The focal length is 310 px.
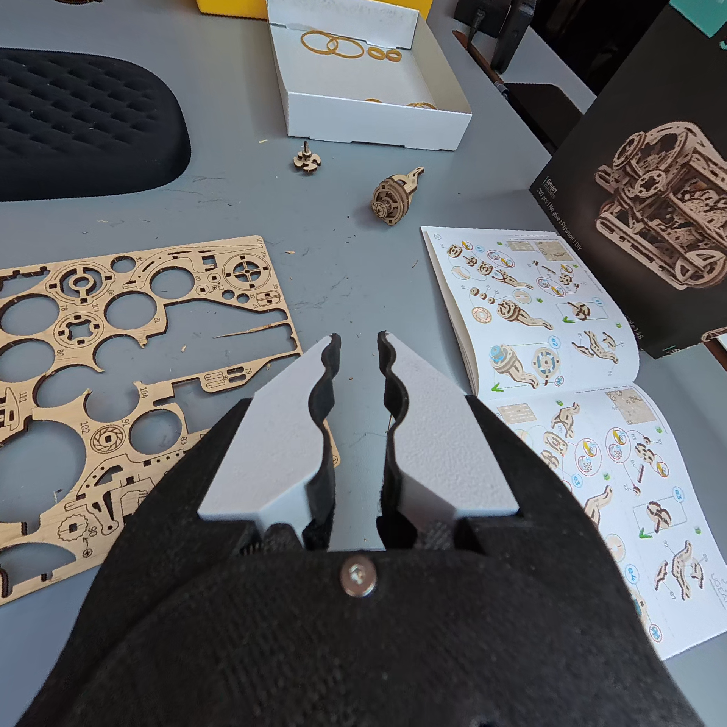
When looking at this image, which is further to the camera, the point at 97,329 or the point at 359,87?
the point at 359,87

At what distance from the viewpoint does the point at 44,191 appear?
0.626ft

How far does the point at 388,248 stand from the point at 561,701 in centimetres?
24.3

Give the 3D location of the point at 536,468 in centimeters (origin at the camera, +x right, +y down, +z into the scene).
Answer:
(4.1, 2.5, 7.3)

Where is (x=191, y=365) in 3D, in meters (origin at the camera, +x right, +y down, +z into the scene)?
(-0.098, 0.001, 0.174)

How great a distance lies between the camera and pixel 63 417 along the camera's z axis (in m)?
0.141

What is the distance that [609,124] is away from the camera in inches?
9.24

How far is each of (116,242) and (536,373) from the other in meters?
0.288

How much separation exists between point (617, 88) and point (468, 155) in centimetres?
11.8

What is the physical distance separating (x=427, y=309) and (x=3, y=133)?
0.285 metres

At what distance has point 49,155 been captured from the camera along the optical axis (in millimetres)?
185

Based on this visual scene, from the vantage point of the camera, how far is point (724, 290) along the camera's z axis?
7.89 inches

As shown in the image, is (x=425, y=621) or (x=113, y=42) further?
(x=113, y=42)

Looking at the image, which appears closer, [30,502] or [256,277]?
[30,502]

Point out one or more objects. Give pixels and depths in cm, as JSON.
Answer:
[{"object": "laser-cut plywood sheet", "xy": [130, 377], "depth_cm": 16.4}, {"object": "white tray", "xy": [373, 78], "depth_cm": 33.0}, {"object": "black cushion", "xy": [78, 122], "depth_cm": 20.0}, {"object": "small assembled wooden drum", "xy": [391, 197], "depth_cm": 23.4}, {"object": "open instruction booklet", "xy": [551, 393], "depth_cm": 21.6}, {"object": "dark model box", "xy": [649, 220], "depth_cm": 22.7}]

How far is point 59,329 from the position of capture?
0.163 metres

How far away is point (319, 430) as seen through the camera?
8.3cm

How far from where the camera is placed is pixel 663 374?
24.9 cm
